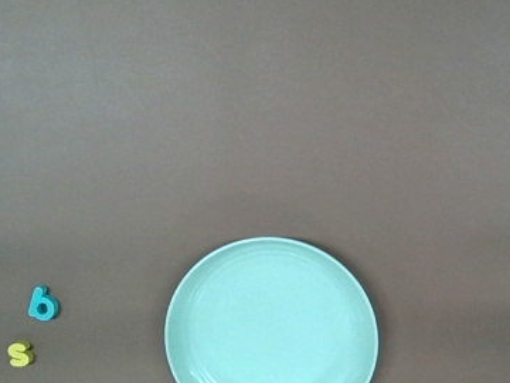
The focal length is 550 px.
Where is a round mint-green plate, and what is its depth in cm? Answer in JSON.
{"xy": [272, 338], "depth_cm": 52.7}
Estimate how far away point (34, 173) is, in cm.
51.2
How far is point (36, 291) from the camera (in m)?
0.529
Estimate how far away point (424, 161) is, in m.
0.494
